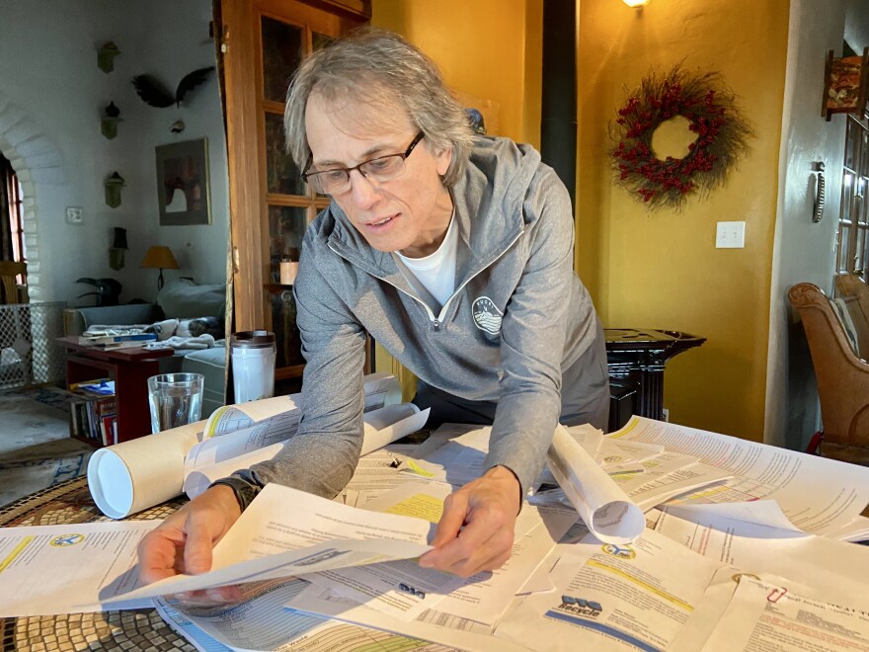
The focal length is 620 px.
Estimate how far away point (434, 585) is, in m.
0.568
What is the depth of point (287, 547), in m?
0.613
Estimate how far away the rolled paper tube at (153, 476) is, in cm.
75.0
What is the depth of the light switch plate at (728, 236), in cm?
268.4
